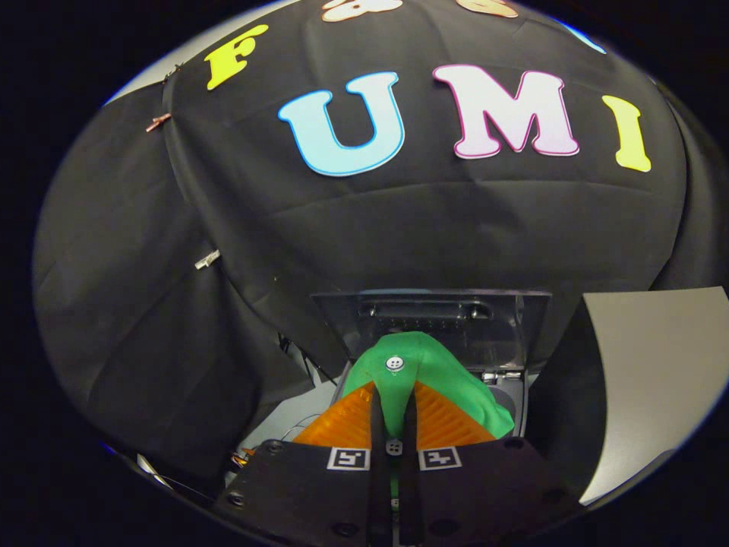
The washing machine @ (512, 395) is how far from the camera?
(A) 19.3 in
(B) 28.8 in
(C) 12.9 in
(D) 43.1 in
C

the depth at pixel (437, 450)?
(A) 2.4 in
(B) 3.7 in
A

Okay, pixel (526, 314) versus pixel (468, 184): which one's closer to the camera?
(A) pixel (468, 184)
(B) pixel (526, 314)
B

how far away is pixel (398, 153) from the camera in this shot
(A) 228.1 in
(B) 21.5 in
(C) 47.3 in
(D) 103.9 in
B

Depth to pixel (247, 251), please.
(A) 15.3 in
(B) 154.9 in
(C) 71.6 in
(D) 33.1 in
D

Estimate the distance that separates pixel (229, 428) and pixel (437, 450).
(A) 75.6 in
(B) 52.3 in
B

